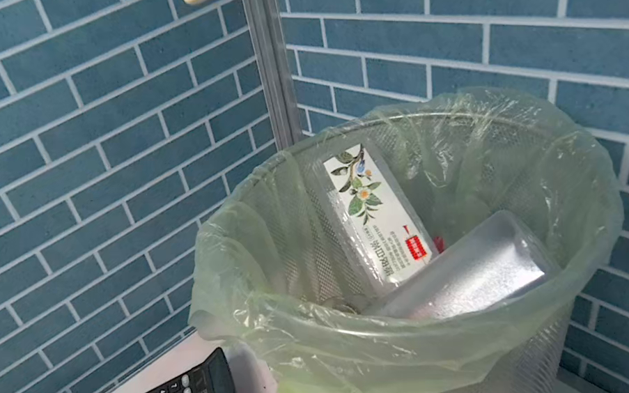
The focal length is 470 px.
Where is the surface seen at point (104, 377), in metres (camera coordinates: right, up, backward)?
(-0.323, -0.262, -0.660)

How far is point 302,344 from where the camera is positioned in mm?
253

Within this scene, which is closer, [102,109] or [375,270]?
[375,270]

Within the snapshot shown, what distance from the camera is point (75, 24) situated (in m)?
0.525

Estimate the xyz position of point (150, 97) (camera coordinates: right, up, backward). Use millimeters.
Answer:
(-218, 120, -608)

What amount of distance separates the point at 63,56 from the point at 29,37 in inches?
1.56

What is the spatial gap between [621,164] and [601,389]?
0.248 metres

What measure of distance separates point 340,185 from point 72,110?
0.348 m

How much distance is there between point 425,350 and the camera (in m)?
0.251

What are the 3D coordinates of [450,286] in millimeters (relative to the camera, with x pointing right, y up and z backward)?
(85, -57, -322)

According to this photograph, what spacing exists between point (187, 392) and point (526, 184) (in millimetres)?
431

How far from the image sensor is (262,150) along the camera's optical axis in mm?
758

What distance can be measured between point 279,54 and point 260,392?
44.1 centimetres

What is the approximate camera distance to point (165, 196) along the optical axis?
0.657m

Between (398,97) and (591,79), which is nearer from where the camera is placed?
(591,79)

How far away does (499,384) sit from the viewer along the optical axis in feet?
0.989

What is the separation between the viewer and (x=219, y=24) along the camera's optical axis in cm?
65.2

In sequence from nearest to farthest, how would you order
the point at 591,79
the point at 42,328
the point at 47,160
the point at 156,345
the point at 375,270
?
the point at 375,270, the point at 591,79, the point at 47,160, the point at 42,328, the point at 156,345

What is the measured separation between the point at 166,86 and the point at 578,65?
0.447 m

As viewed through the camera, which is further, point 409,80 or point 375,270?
point 409,80

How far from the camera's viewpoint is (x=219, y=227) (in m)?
0.360

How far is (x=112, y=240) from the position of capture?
0.616 m

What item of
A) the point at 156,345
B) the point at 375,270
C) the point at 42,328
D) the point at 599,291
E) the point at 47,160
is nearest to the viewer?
the point at 375,270
